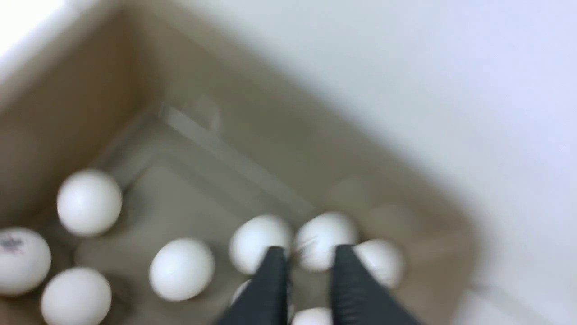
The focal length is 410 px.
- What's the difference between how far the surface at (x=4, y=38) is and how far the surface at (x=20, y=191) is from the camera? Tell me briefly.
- 0.041 m behind.
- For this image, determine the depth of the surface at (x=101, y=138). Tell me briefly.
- The camera is 0.276 m from the surface at (x=101, y=138).
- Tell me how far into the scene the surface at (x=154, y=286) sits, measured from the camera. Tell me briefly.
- It's roughly 0.237 m from the lens.
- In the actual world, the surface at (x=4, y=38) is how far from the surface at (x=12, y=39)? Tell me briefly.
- Roughly 0.005 m in a straight line.
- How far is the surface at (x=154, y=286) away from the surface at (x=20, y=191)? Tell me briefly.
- About 0.101 m, straight-line.
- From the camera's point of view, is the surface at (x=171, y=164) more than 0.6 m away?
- nope
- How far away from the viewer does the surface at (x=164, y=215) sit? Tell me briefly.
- Roughly 0.272 m.
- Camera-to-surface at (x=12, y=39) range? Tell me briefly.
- Roughly 0.289 m.
